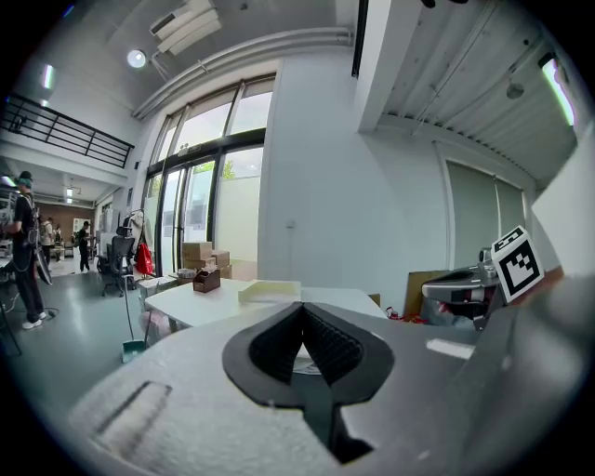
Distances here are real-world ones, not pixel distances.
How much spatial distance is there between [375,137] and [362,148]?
0.858 feet

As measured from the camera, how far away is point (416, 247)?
1282 millimetres

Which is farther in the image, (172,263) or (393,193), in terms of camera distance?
(172,263)

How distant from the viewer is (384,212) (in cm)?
135.1

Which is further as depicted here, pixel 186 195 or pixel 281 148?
pixel 186 195

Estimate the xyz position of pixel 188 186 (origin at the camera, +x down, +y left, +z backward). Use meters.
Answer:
(-0.918, 2.042, -2.126)

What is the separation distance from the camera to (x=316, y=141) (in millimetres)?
1479

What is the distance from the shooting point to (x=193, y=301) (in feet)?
1.885

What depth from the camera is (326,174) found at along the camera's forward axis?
1454 mm

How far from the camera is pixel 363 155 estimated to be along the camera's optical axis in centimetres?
139.4

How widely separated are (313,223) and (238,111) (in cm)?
268.9

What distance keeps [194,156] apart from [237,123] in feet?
3.269

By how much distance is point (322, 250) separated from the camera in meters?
1.444

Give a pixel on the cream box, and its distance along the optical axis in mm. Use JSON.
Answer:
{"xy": [269, 290], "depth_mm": 815}

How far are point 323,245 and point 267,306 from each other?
0.945 meters

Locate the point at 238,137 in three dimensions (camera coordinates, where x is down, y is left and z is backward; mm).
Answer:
(-1585, 964, -1876)

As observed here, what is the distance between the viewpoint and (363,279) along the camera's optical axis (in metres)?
1.370

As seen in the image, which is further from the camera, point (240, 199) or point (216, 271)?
point (240, 199)
